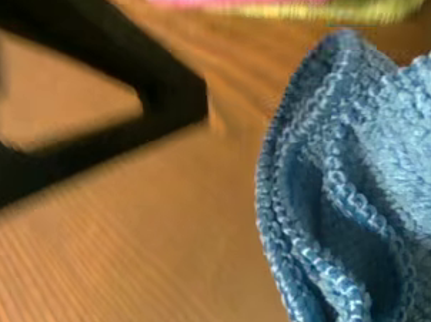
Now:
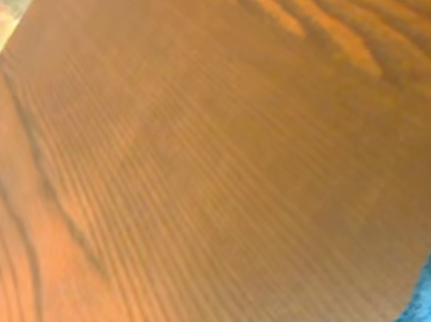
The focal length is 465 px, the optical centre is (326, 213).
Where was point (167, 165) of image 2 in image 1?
[38, 229]
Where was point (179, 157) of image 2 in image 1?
[49, 219]
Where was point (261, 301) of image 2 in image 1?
out of view
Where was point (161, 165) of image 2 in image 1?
[32, 229]
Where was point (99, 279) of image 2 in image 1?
out of view
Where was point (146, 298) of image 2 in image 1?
out of view
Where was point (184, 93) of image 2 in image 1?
hidden
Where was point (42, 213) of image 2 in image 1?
out of view
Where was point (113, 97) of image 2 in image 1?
out of view
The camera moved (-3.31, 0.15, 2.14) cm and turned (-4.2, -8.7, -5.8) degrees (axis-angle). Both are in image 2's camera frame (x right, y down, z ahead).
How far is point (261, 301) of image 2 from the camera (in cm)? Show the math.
Same point in image 1: out of view, so can't triangulate
Depth ≈ 20.3 cm
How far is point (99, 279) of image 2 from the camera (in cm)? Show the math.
Same point in image 1: out of view, so can't triangulate
Depth ≈ 28.1 cm
